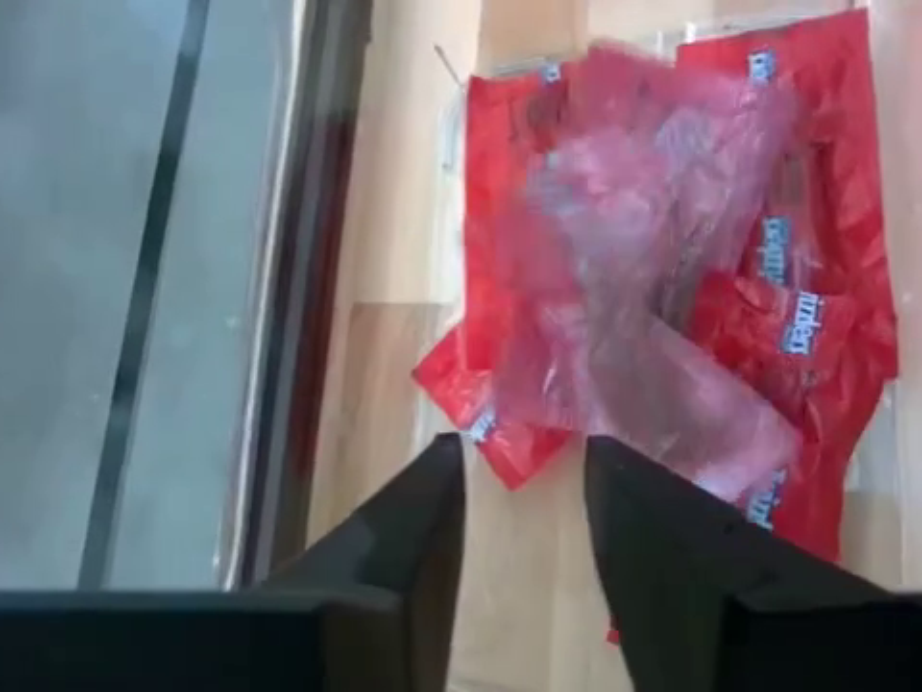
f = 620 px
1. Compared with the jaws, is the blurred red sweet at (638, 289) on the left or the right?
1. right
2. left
1.
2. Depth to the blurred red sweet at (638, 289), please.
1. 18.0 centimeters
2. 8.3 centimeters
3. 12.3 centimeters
1.
